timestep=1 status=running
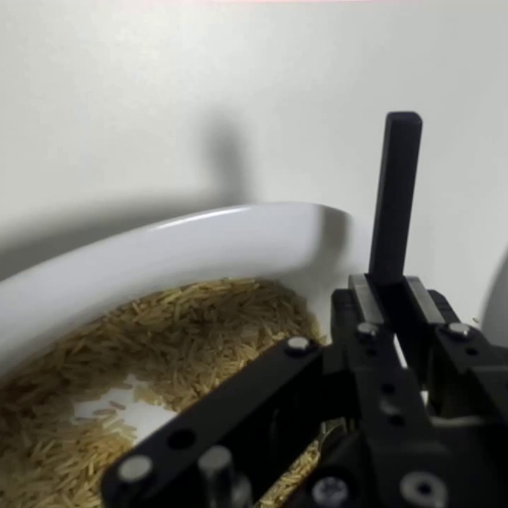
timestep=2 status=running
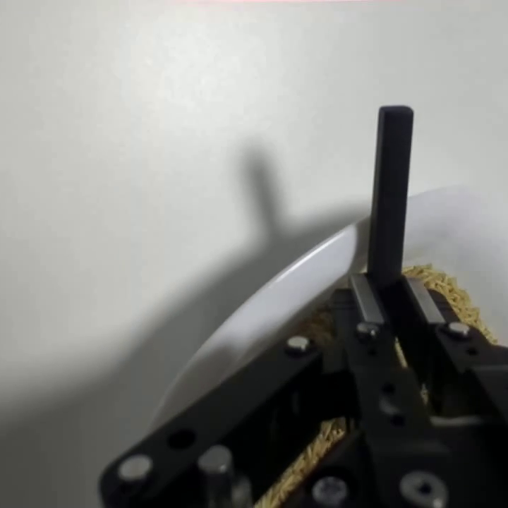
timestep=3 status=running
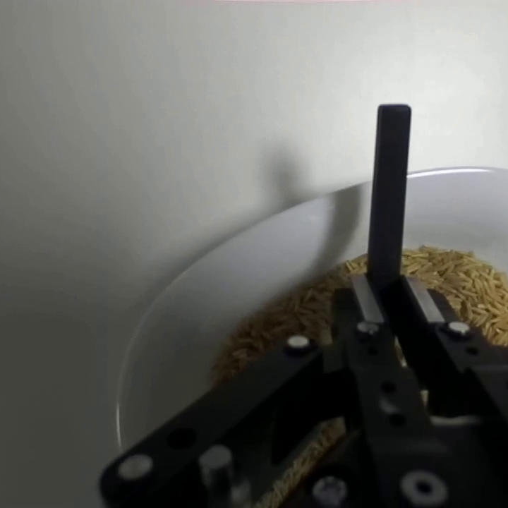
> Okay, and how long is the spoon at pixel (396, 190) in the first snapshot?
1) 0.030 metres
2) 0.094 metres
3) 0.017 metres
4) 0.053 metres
4
